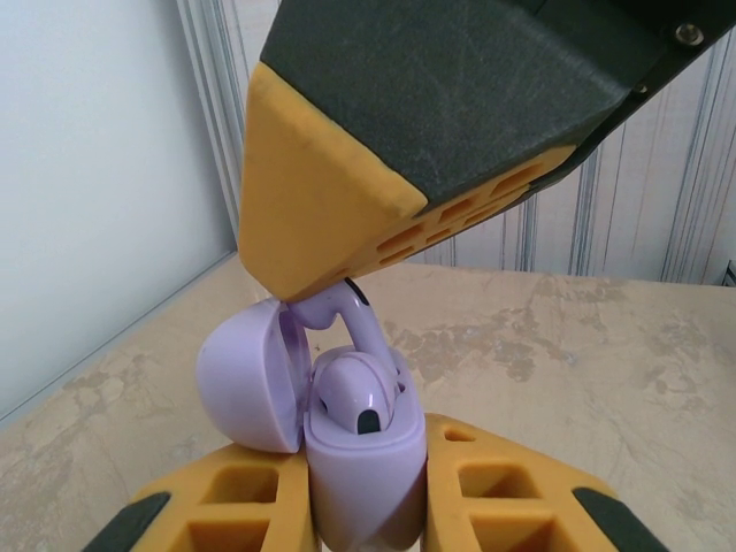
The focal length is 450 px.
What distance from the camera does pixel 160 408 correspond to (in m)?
0.441

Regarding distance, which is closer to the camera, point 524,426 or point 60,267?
point 524,426

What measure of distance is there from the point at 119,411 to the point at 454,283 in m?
0.416

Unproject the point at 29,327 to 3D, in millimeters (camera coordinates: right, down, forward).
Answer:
(-411, 63, 547)

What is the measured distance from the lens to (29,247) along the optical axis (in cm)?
53.8

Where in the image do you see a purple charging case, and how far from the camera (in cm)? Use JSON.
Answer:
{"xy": [366, 472], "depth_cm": 6.5}

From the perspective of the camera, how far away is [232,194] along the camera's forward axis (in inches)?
31.00

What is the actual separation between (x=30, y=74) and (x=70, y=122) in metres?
0.064

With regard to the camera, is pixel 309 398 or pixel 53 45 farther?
pixel 53 45

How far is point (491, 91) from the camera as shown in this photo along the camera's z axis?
64mm

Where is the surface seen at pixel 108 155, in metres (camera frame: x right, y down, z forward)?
(-0.356, -0.167, 0.623)

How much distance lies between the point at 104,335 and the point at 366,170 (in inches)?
27.49

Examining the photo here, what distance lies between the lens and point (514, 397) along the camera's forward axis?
0.408m

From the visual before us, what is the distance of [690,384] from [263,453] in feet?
1.481

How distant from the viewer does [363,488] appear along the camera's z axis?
0.066 metres

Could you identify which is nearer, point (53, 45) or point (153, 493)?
point (153, 493)

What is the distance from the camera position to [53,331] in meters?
0.575

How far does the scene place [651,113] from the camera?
535mm
